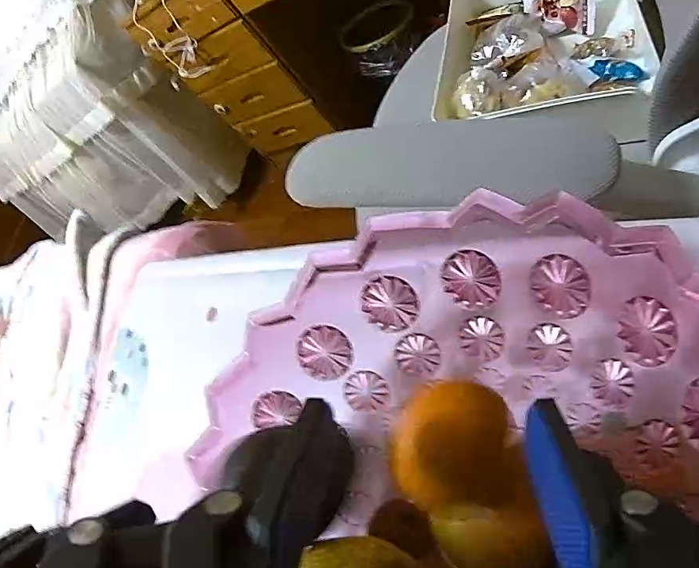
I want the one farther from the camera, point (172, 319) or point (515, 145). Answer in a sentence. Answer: Of point (172, 319) and point (515, 145), the camera is farther from point (172, 319).
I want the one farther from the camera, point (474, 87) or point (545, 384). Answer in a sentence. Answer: Of point (474, 87) and point (545, 384), the camera is farther from point (474, 87).
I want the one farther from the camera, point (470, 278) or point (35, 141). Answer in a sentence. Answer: Of point (470, 278) and point (35, 141), the camera is farther from point (35, 141).
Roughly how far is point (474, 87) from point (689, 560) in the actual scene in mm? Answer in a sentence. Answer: From point (474, 87) to point (689, 560) it is 518 mm.
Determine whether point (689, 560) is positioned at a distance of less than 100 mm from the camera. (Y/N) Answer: Y.
